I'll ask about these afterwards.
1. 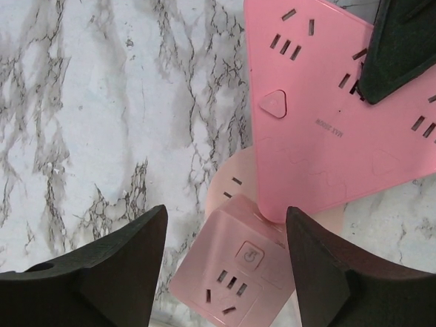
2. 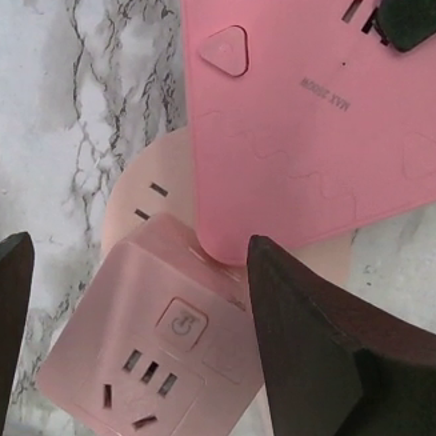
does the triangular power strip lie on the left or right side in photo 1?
right

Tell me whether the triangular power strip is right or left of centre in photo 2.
right

